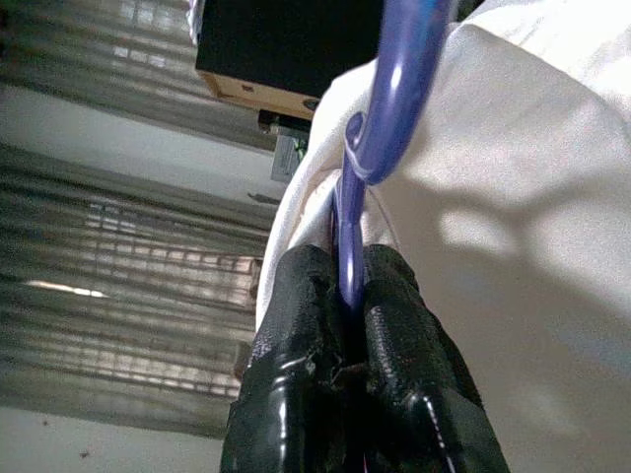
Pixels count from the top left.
### Judge whether point (460,147) lies more than 23 cm away from the camera.
no

### Judge whether point (325,137) lies more than 21 cm away from the camera.
no

### Judge whether point (376,317) lies more than 2.8 cm away from the camera.
yes

### Judge whether point (332,218) lies more than 7 cm away from the camera.
yes

